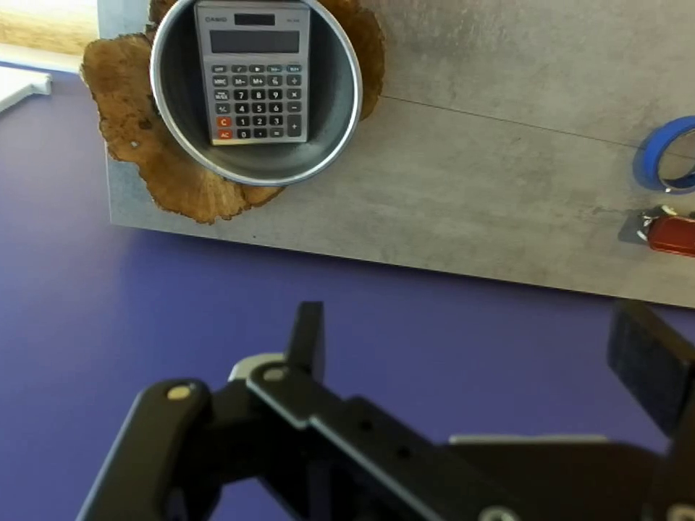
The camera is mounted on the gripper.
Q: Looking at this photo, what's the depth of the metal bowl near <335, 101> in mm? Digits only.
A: 539
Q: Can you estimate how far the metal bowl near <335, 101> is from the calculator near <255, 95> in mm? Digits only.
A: 80
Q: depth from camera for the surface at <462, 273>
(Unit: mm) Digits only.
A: 745
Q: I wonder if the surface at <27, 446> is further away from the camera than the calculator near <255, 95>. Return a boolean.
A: False
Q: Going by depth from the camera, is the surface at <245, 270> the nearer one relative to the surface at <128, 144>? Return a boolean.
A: False
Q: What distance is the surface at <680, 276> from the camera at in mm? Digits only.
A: 763
